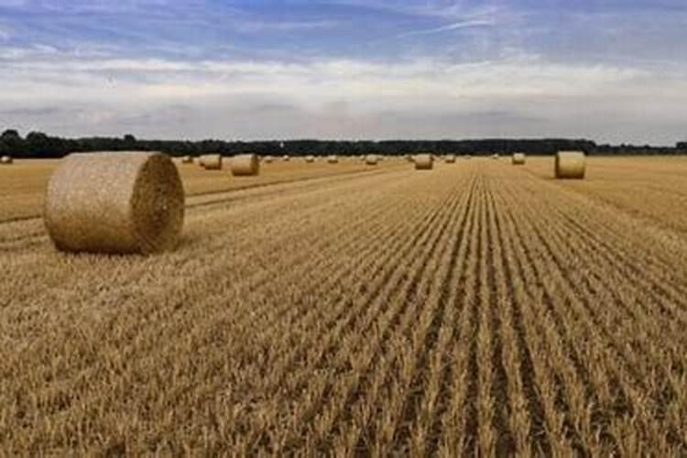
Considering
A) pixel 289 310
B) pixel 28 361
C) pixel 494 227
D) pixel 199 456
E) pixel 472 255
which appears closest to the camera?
pixel 199 456

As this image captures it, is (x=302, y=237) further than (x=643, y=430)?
Yes

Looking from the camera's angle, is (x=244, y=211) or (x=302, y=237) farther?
(x=244, y=211)

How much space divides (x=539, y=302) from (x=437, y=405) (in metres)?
3.64

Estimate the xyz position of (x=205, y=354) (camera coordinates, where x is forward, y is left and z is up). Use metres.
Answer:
(6.93, 1.05, -0.96)

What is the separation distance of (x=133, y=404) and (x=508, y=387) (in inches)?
96.5

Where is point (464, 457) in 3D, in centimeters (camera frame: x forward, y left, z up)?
(493, -65, -123)

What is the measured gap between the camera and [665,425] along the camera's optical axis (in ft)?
17.7

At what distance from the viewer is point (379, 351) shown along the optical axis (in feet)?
23.4

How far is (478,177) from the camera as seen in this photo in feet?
143

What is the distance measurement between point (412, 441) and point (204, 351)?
2.50 m

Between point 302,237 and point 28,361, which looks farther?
point 302,237

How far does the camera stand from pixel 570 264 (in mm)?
11945

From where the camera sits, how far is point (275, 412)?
5523mm

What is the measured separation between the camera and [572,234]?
1588 cm

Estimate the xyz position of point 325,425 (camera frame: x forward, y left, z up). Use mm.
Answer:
(5277, 103, -1135)

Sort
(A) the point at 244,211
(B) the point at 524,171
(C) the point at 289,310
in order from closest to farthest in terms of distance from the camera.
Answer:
1. (C) the point at 289,310
2. (A) the point at 244,211
3. (B) the point at 524,171

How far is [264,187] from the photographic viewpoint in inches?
1253

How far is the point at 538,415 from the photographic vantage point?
5.66m

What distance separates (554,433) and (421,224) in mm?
12441

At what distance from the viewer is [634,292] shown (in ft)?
32.1

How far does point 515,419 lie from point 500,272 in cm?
602

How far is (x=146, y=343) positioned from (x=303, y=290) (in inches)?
111
